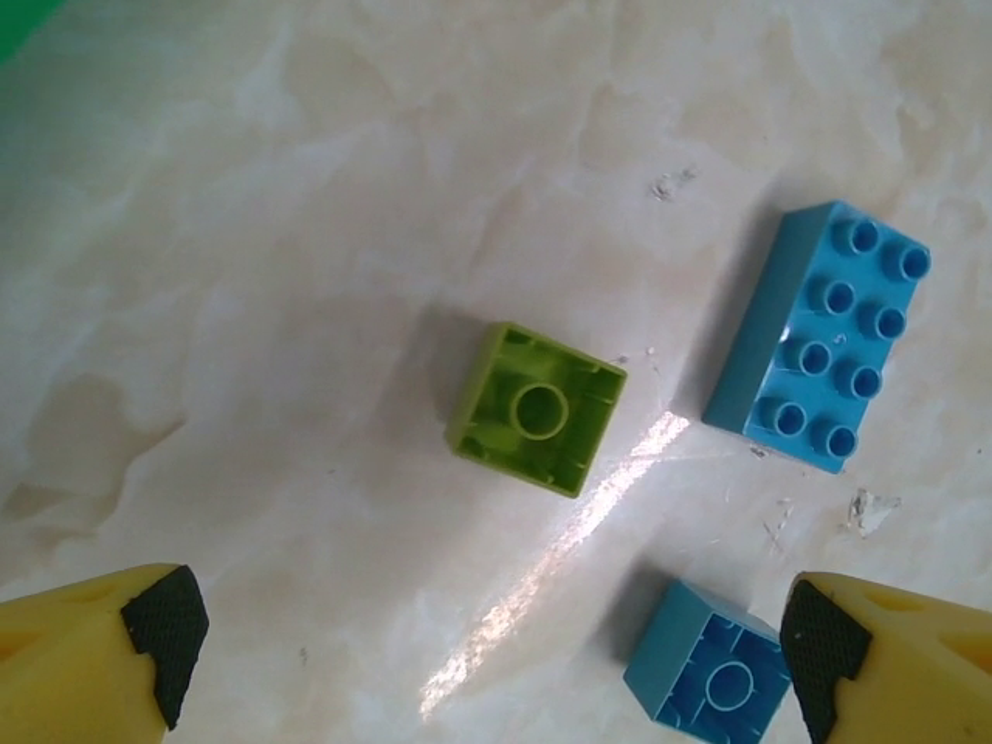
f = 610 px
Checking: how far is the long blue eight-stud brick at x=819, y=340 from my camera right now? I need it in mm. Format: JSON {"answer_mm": 154}
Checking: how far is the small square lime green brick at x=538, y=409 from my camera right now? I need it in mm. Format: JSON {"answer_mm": 145}
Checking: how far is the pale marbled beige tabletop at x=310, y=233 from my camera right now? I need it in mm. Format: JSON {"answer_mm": 147}
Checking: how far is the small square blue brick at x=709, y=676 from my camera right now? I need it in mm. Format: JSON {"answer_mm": 152}
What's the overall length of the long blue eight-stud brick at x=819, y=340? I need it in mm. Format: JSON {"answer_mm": 61}
